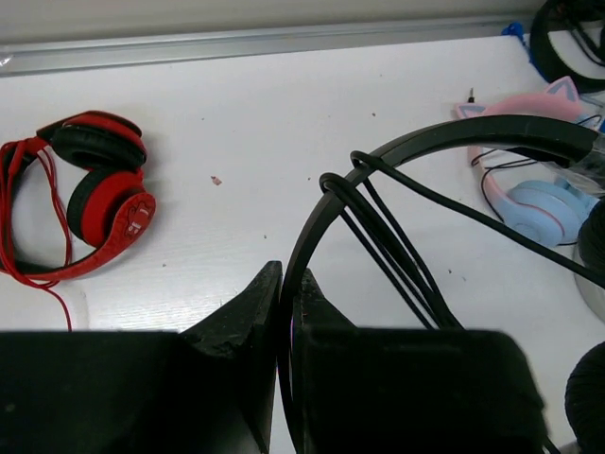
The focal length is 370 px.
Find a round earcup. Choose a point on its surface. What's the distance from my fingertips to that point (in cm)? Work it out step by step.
Where the fingertips would meet: at (287, 271), depth ~ 14.9 cm
Round earcup: at (95, 202), depth ~ 35.3 cm
Ahead = object depth - fingertip depth = 35.3 - 14.9 = 20.4 cm
Right of the fingertips ~ -19.2 cm
Down from the fingertips ~ -4.3 cm
Total distance = sqrt(ahead**2 + right**2 + down**2) = sqrt(20.4**2 + (-19.2)**2 + (-4.3)**2) = 28.3 cm
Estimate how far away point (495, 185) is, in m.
0.46
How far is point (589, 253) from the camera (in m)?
0.13
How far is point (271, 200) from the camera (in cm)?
46.1
